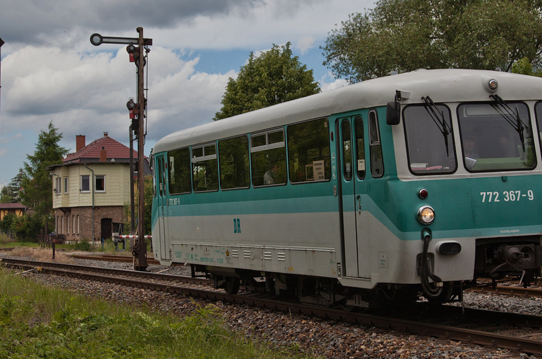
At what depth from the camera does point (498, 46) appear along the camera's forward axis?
32.3 m

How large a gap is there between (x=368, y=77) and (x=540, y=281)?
2612 centimetres

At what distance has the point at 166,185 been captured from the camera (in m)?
16.2

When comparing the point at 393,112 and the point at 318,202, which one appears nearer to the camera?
the point at 393,112

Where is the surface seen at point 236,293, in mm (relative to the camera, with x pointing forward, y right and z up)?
(14796, -687, -2291)

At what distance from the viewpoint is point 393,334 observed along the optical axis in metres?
9.45

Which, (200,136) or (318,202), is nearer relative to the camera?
(318,202)

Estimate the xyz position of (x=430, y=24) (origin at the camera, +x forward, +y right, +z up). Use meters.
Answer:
(37.39, 8.40, 8.16)

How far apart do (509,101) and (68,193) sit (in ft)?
167

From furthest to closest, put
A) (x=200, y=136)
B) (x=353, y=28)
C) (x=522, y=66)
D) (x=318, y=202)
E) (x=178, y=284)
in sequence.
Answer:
1. (x=353, y=28)
2. (x=522, y=66)
3. (x=178, y=284)
4. (x=200, y=136)
5. (x=318, y=202)

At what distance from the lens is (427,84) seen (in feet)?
30.0

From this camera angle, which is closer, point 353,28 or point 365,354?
point 365,354

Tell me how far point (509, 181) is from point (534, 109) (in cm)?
115

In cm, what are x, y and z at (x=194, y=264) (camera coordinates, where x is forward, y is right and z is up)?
(1559, -160, -180)

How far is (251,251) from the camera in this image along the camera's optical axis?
12700 mm

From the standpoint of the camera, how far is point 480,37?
111 ft

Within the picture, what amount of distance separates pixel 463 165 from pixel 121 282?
37.7ft

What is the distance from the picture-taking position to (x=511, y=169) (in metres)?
9.13

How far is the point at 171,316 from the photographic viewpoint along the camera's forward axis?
1128cm

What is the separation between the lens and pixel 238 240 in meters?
13.1

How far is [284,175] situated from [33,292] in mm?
5734

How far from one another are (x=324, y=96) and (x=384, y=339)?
3549 mm

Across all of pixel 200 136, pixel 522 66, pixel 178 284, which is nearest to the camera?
pixel 200 136
